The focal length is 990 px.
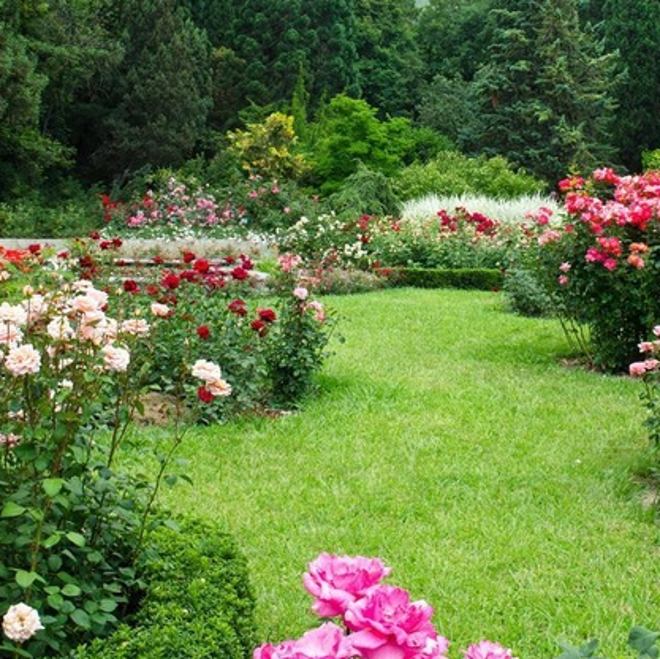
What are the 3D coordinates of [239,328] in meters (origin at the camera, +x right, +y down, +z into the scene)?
(-0.53, -0.01, 5.87)

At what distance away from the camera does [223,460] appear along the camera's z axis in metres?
4.76

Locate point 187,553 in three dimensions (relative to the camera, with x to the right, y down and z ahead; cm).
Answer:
(-39, 61, 278)

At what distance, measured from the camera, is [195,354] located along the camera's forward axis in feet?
18.3

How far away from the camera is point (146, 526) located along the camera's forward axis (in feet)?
8.95

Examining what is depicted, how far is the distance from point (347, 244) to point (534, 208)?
4146 millimetres

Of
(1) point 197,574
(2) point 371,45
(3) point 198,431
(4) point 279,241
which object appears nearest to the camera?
(1) point 197,574

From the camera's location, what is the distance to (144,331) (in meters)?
2.75

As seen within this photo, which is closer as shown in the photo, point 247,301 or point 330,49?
point 247,301

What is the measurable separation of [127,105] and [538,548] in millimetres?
18001

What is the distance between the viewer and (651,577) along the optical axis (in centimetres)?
332

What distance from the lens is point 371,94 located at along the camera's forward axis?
2844cm

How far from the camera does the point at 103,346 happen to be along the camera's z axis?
2634 millimetres

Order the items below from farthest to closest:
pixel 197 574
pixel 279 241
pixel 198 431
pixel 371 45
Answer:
pixel 371 45
pixel 279 241
pixel 198 431
pixel 197 574

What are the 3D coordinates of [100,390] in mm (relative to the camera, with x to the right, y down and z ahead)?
(-603, 159, 2662)

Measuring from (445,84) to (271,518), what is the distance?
2453 cm

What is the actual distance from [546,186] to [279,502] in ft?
58.7

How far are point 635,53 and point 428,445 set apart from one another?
77.8 feet

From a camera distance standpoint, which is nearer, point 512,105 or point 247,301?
point 247,301

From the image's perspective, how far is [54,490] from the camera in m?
2.19

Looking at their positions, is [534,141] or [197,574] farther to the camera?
[534,141]

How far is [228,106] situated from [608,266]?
19.6 m

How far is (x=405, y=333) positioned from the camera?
27.7 ft
